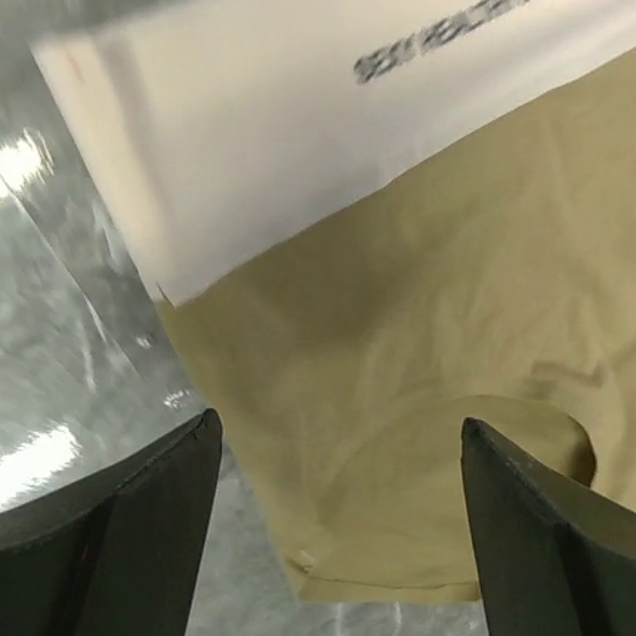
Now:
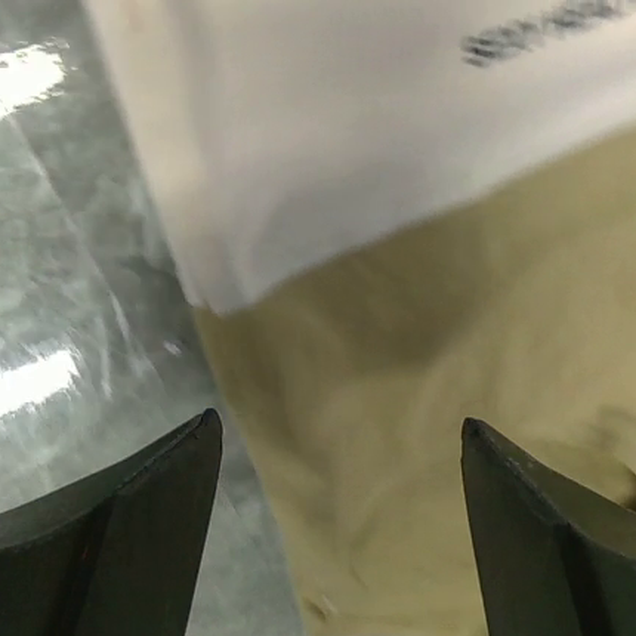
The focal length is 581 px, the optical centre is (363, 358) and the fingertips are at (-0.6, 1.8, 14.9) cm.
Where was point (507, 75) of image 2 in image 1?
[394, 86]
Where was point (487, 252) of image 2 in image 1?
[400, 232]
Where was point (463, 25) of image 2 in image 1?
[355, 54]
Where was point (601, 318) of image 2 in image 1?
[516, 281]
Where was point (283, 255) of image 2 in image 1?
[224, 251]
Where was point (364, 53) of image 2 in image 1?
[271, 84]
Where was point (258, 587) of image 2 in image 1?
[246, 558]
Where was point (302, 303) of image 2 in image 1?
[246, 290]
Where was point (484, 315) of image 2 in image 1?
[409, 288]
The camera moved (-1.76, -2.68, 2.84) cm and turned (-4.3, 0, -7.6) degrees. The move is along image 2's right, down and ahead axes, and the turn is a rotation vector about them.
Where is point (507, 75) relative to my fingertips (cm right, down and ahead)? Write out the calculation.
In image 1: (394, 86)
Lens distortion: small
Without the rotation = (394, 86) rotated by (4.3, 0, 7.6) degrees = (435, 38)
Shift in x = 435 - 507 = -72 px
Pixels from centre = 435 - 363 = 72 px
Depth = (focal length * move right - pixels from centre * move ahead) / shift = (581 * (-1.76) - 72 * 2.84) / (-72) = (-1022.56 - 204.48) / (-72) = -1227.04 / (-72) = 17.0 cm
Right of the camera = (x - centre x) * depth / focal length = (507 - 363) * 17.0 / 581 = 4.2 cm
Down from the camera = (y - centre y) * depth / focal length = (75 - 358) * 17.0 / 581 = -8.3 cm
Offset = (right, down, depth) - fingertips = (4.2, -8.3, 17.0) - (-0.6, 1.8, 14.9) = (4.8, -10.1, 2.1) cm
Between the fingers? no
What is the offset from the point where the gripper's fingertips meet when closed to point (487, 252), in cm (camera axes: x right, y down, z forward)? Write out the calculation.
In image 1: (400, 232)
Lens distortion: small
Without the rotation = (400, 232) rotated by (4.3, 0, 7.6) degrees = (420, 192)
Shift in x = 420 - 487 = -67 px
Pixels from centre = 420 - 363 = 57 px
Depth = (focal length * move right - pixels from centre * move ahead) / shift = (581 * (-1.76) - 57 * 2.84) / (-67) = (-1022.56 - 161.88) / (-67) = -1184.44 / (-67) = 17.7 cm
Right of the camera = (x - centre x) * depth / focal length = (487 - 363) * 17.7 / 581 = 3.8 cm
Down from the camera = (y - centre y) * depth / focal length = (252 - 358) * 17.7 / 581 = -3.2 cm
Offset = (right, down, depth) - fingertips = (3.8, -3.2, 17.7) - (-0.6, 1.8, 14.9) = (4.4, -5.0, 2.8) cm
Between the fingers? no
